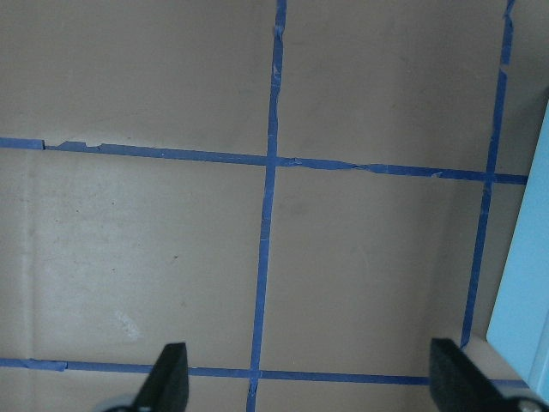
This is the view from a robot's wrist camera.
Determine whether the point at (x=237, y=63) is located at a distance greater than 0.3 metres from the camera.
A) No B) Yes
B)
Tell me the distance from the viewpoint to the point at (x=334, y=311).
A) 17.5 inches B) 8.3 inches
A)
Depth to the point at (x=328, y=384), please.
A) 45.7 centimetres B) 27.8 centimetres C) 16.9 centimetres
A)
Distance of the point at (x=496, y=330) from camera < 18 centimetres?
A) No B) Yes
A)
